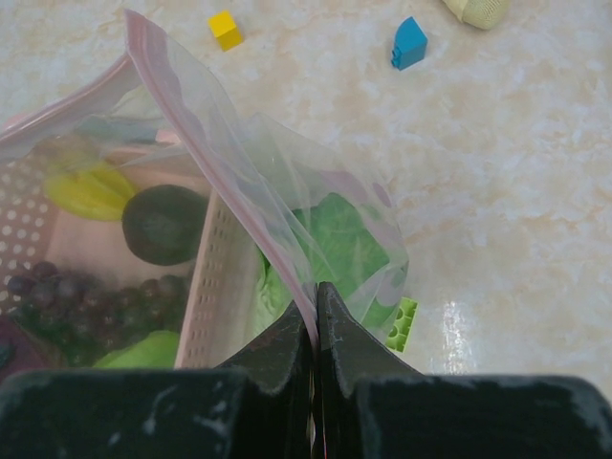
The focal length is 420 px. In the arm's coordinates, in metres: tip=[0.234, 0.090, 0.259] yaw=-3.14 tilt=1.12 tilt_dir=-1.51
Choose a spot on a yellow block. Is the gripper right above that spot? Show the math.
Yellow block: at (226, 32)
Going straight down, the gripper lands at: (349, 319)
Offset right in the image ~ -0.127 m
Offset up in the image ~ 0.292 m
Image right, in the arm's axes = (cos(yaw), sin(yaw)) = (cos(-3.14), sin(-3.14)) = (-1.000, -0.002)
Image up, in the arm's axes = (-sin(yaw), cos(yaw)) = (0.002, -1.000)
Move = offset right * image right + offset up * image up = -0.127 * (-1.000, -0.002) + 0.292 * (0.002, -1.000) = (0.128, -0.292) m
Goal = tip + move = (0.234, 0.090) + (0.128, -0.292) = (0.362, -0.202) m
Distance to move = sqrt(0.128**2 + (-0.292)**2) = 0.319 m
Lined up (within 0.02 m)? 0.319 >= 0.02, so no
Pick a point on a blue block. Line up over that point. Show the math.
Blue block: at (408, 40)
Going straight down, the gripper lands at: (349, 319)
Offset right in the image ~ 0.061 m
Offset up in the image ~ 0.265 m
Image right, in the arm's axes = (cos(yaw), sin(yaw)) = (cos(-3.14), sin(-3.14)) = (-1.000, -0.002)
Image up, in the arm's axes = (-sin(yaw), cos(yaw)) = (0.002, -1.000)
Move = offset right * image right + offset up * image up = 0.061 * (-1.000, -0.002) + 0.265 * (0.002, -1.000) = (-0.060, -0.265) m
Goal = tip + move = (0.234, 0.090) + (-0.060, -0.265) = (0.174, -0.175) m
Distance to move = sqrt((-0.060)**2 + (-0.265)**2) = 0.272 m
Already lined up (within 0.02 m)? 0.272 >= 0.02, so no
